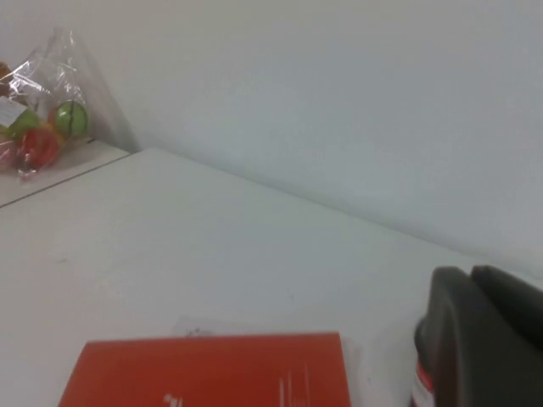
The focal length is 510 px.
Q1. Between the point at (x=309, y=75) and the point at (x=29, y=125), how far is it in metres? A rough figure will do. Return JSON.
A1. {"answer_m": 0.56}

Q2. please estimate depth for the point at (x=402, y=264)
Use metres. A rough figure will do. Return JSON.
A2. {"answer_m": 0.61}

Q3. Is it more than 0.39 meters from the camera to the point at (x=29, y=125)? Return JSON.
A3. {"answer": true}

Q4. At what distance from the camera does the point at (x=520, y=309) appear in metres? A rough figure will do. Return JSON.
A4. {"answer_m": 0.09}

Q5. what is distance of the point at (x=288, y=259) to the camera
Use metres. A rough figure will do. Return JSON.
A5. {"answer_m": 0.64}

